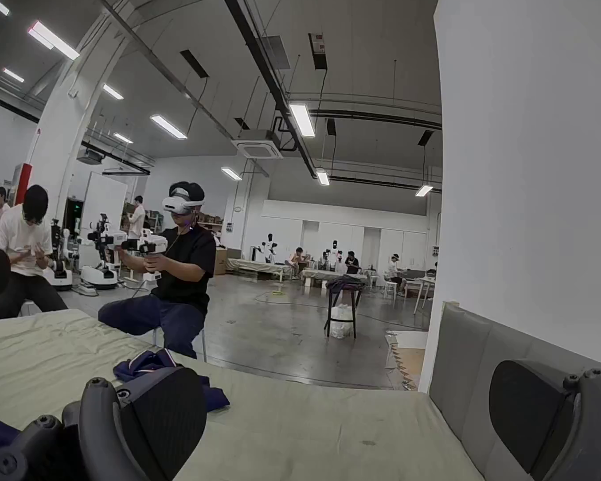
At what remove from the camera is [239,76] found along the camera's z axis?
5828mm

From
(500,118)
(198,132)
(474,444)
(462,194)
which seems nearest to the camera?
(474,444)

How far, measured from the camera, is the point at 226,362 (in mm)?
2031

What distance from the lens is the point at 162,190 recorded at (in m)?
10.672

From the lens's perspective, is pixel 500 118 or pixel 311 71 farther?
pixel 311 71

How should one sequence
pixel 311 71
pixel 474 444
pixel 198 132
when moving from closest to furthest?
pixel 474 444 → pixel 311 71 → pixel 198 132

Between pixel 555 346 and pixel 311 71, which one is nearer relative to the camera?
pixel 555 346

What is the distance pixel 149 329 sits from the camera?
1290 mm

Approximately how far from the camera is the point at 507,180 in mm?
606

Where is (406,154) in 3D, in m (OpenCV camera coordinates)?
(3.997, -3.400, 8.790)

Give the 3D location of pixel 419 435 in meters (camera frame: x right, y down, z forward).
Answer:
(0.321, 0.583, 0.540)

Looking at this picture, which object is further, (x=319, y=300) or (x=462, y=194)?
(x=319, y=300)

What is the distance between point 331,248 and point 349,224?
3.707 feet

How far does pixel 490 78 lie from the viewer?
0.672m

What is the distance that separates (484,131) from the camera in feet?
2.515

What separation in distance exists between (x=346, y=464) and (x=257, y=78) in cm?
741.3

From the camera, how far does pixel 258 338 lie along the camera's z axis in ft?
9.000

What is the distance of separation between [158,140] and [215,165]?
3035mm

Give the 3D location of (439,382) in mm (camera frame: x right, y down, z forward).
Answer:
(470, 512, 707)

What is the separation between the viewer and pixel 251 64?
5291mm

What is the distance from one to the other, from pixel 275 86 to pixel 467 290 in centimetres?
422.9

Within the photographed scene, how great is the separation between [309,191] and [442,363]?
900.4cm

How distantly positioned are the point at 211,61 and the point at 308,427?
23.762 ft
